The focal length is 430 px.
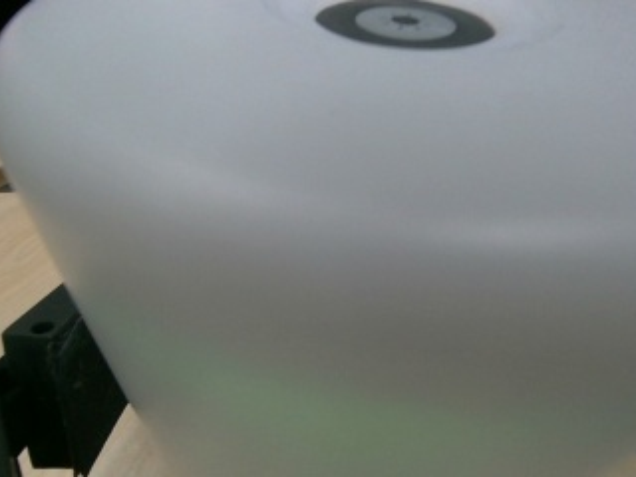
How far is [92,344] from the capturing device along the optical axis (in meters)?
0.075

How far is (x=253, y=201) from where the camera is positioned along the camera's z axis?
3.9 cm

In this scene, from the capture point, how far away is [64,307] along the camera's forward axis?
0.075 m

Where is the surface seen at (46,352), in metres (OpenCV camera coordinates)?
(-0.043, 0.018, 0.067)

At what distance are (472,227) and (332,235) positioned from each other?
1.2 centimetres

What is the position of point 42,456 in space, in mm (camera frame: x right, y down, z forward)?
(-48, 38, 74)

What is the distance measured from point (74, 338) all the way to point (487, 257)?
67mm

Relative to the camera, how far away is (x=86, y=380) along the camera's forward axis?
75 millimetres

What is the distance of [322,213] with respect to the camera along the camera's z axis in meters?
0.038

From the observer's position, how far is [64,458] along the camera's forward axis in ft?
0.242

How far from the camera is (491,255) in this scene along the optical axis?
3.8cm

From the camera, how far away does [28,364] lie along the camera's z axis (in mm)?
68

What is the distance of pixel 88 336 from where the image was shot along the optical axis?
74 mm

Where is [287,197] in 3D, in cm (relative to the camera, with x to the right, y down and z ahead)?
(-0.3, -0.4, 3.9)

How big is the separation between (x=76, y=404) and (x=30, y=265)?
0.254 m
